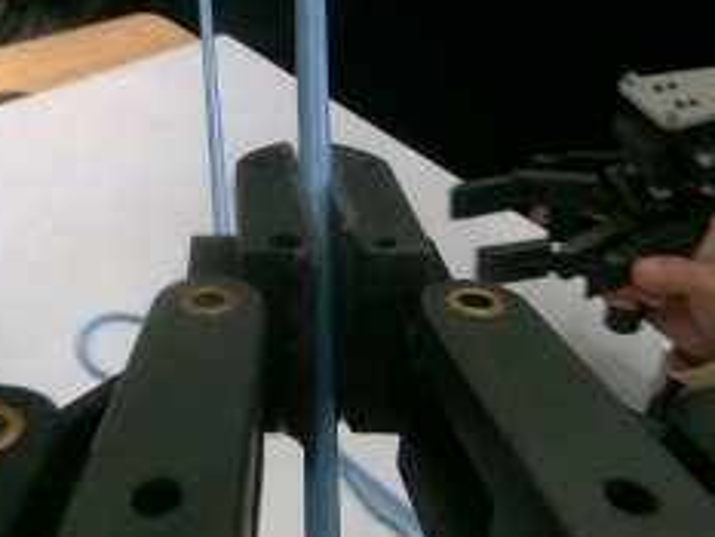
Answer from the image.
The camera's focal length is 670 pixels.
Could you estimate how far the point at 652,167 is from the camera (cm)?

39.0 centimeters

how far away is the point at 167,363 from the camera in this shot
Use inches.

2.6 inches

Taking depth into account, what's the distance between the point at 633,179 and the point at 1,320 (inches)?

14.5 inches

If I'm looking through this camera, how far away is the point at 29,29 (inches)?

67.9 inches

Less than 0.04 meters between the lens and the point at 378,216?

No

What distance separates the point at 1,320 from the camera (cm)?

34.0 centimeters

